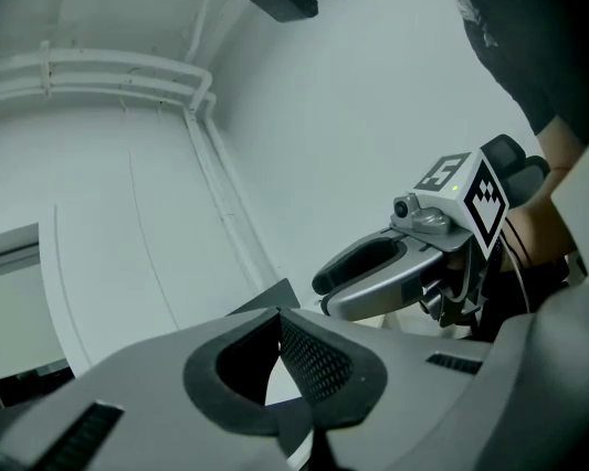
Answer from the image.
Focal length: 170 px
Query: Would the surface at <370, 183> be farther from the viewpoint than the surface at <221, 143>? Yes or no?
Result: No.
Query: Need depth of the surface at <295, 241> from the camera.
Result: 1.23 meters.
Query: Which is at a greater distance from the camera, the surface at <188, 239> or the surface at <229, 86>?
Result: The surface at <229, 86>.
